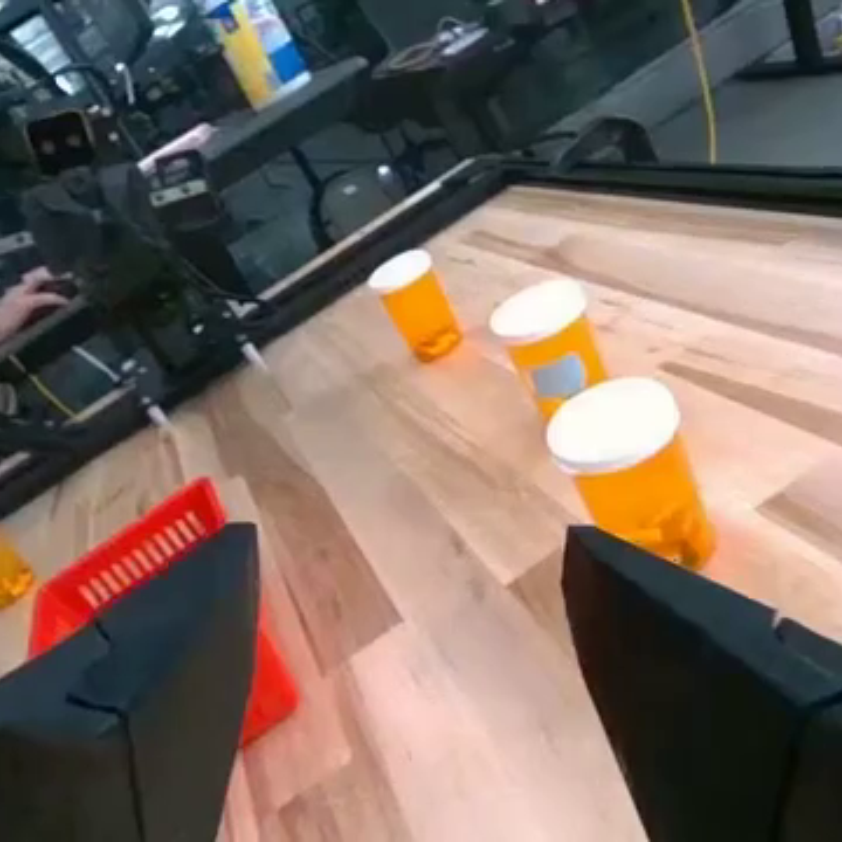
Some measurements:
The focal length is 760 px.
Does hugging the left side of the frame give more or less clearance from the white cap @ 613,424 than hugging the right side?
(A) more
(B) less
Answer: A
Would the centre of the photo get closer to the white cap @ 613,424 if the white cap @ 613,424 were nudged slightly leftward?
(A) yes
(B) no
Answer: A
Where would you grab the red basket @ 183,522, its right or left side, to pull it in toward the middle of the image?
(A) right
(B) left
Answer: A
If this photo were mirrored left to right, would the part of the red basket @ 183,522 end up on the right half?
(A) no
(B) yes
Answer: B
